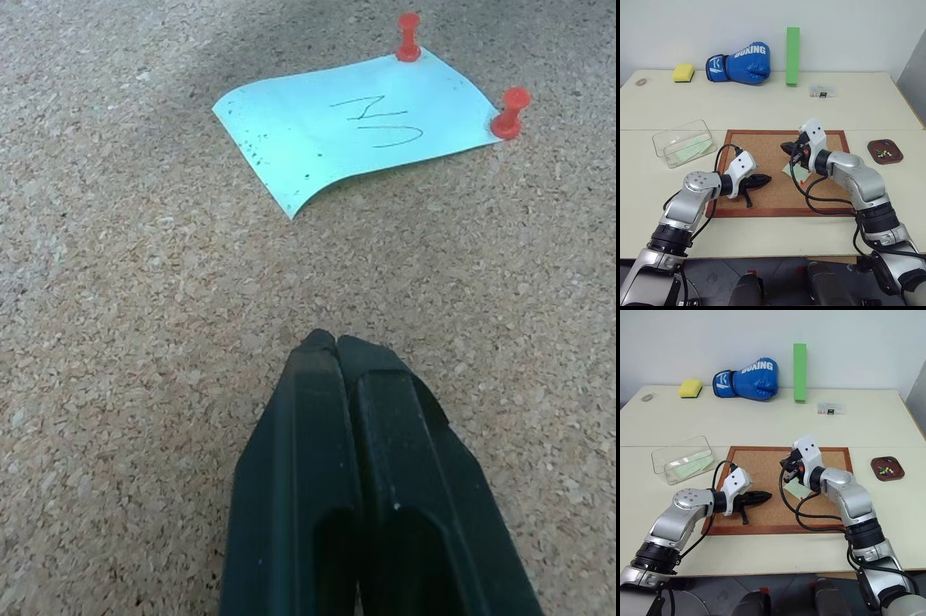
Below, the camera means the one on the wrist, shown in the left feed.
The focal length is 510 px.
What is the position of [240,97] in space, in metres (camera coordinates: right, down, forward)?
(-0.020, -0.064, 0.153)

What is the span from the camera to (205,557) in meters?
0.087

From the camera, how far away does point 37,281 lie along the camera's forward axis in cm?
11.8

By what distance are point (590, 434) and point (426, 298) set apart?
43mm

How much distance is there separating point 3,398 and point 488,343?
10.3cm

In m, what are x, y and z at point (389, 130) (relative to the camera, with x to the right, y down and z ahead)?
(0.023, -0.051, 0.146)

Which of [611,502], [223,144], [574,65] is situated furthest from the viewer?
[574,65]

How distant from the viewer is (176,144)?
14.3 centimetres

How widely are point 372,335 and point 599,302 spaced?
5.3 cm

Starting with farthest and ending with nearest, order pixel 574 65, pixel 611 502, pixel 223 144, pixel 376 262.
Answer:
pixel 574 65, pixel 223 144, pixel 376 262, pixel 611 502

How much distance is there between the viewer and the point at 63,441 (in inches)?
3.85

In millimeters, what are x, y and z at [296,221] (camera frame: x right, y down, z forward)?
(-3, -22, 129)

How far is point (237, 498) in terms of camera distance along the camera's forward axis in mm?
64

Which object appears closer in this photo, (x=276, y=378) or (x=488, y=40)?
(x=276, y=378)

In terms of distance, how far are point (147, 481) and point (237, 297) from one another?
0.143 ft

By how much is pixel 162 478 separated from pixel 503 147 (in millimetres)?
124

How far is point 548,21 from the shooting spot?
0.178 m

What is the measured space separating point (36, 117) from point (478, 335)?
0.140 m

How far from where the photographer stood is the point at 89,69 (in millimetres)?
162

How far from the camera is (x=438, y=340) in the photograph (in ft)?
0.364

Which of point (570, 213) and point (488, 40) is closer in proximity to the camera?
point (570, 213)

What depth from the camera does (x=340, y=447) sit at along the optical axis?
0.205 feet

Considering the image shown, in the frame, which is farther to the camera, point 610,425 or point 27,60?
point 27,60
